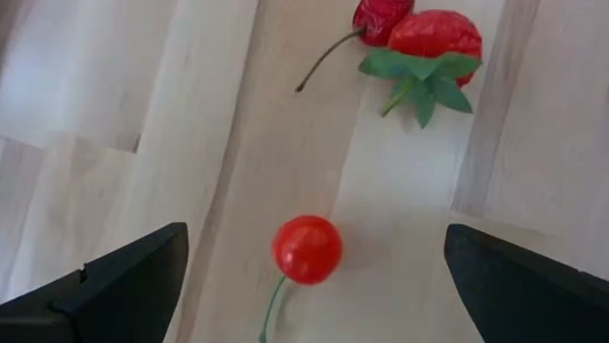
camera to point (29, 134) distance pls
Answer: 16.1 cm
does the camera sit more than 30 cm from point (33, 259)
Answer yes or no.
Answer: no
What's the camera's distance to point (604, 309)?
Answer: 6.3 cm
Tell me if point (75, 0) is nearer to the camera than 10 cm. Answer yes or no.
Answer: no
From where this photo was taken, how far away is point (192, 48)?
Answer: 15.7 cm
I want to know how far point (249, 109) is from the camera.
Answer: 15.4 cm
